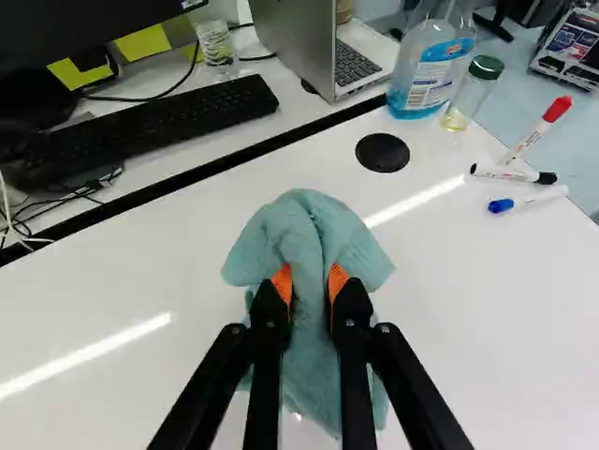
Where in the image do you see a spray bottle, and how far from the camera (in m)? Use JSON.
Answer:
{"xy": [432, 66], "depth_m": 0.326}

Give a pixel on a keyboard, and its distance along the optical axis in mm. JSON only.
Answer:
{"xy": [160, 127], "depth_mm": 376}

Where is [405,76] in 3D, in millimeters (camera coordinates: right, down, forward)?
(154, -248, 348)

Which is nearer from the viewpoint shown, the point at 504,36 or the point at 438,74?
the point at 438,74

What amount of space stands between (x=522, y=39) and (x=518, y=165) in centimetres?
281.7

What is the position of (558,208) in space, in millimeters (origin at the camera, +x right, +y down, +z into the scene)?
(365, -37, 315)

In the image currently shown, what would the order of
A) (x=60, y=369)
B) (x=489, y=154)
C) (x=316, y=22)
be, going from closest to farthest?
(x=60, y=369)
(x=316, y=22)
(x=489, y=154)

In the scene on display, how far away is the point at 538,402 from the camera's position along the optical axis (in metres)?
0.219

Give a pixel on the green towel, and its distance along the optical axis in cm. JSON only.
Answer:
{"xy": [314, 230], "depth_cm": 14.1}

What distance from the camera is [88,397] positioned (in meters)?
0.235

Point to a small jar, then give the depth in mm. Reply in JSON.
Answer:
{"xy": [473, 92], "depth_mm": 330}

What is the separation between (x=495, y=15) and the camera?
6.521ft

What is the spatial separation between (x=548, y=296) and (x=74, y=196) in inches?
26.87

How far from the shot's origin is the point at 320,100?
1.419ft

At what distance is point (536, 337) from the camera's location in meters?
0.246

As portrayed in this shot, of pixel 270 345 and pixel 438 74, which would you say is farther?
pixel 438 74

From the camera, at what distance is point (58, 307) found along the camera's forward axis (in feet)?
0.915

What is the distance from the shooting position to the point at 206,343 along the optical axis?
10.12 inches

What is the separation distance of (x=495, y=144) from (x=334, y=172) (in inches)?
11.08

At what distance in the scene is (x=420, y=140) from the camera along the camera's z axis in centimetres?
38.4

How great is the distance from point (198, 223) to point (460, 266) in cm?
36.3
